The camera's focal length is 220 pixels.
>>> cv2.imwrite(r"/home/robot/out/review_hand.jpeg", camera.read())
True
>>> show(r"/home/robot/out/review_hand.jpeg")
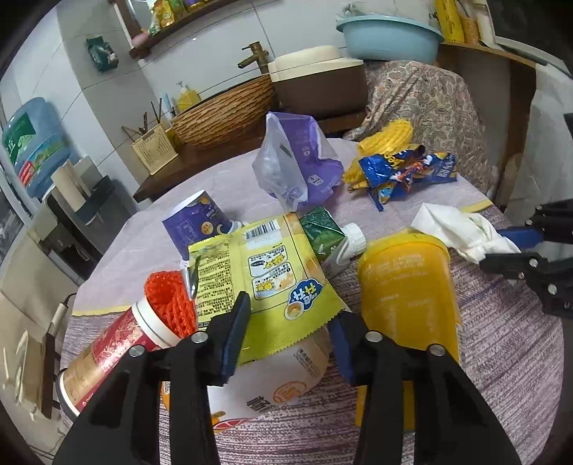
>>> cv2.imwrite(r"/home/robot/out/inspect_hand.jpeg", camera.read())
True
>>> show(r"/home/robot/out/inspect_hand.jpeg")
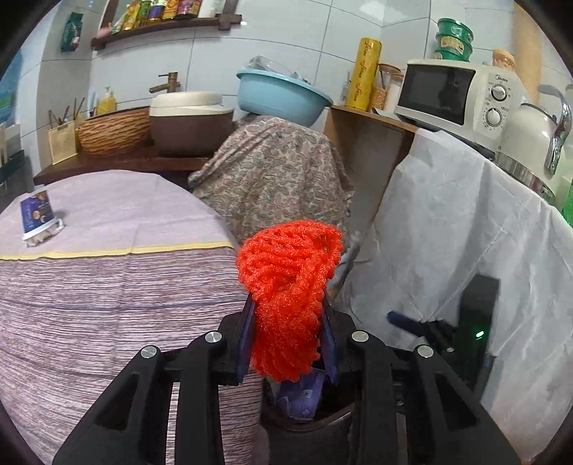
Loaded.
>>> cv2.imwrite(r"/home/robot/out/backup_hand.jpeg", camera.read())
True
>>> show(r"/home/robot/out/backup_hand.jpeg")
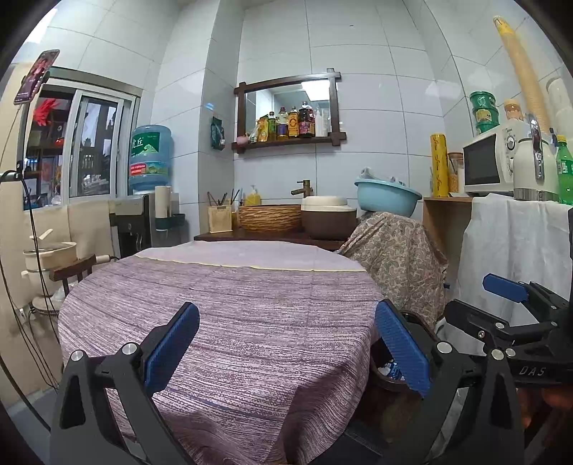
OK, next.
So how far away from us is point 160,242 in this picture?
Seen from the camera, point 160,242 lies at a depth of 1.046 meters.
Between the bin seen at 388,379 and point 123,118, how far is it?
The 3D distance between point 123,118 and the bin seen at 388,379 comes to 1.817 meters.
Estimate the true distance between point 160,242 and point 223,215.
Point 160,242 and point 223,215 are 0.396 meters apart.
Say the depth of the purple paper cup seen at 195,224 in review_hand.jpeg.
The camera sees the purple paper cup seen at 195,224 in review_hand.jpeg at a depth of 0.214 meters.
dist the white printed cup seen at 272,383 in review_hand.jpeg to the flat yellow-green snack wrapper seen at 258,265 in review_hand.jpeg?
The distance of the white printed cup seen at 272,383 in review_hand.jpeg from the flat yellow-green snack wrapper seen at 258,265 in review_hand.jpeg is about 0.079 meters.
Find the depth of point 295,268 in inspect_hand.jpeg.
In camera coordinates, point 295,268 in inspect_hand.jpeg has a depth of 0.125 meters.
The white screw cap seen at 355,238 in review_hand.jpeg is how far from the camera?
The estimated depth of the white screw cap seen at 355,238 in review_hand.jpeg from the camera is 0.173 meters.
